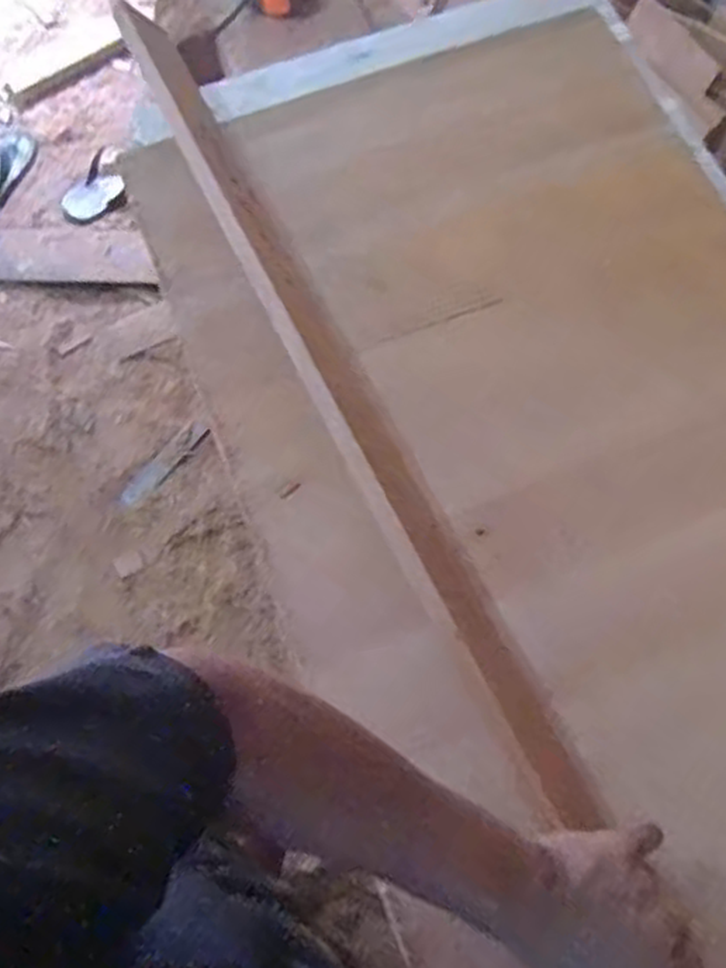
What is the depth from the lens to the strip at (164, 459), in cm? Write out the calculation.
Edge pixels: (122, 506), (203, 424)
Physical size across the view ~ 22.1 cm
Size in the image = sqrt((203 - 122)**2 + (506 - 424)**2) = 115 px
Focal length ~ 840 px
Distance from the camera = focal length * physical size / size in the image = 840 * 22.1 / 115 = 161.4 cm
